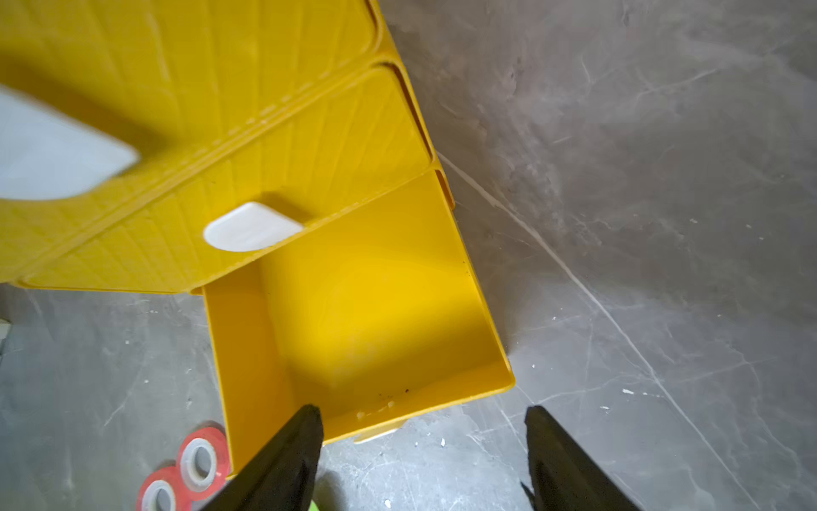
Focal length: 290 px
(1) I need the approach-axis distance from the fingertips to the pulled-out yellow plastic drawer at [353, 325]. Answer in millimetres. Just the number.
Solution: 124
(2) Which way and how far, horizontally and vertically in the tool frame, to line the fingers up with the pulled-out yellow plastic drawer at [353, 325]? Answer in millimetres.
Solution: left by 52, down by 65
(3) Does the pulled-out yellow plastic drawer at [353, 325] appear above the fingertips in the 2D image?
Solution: yes
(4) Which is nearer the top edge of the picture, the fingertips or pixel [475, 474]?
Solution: the fingertips
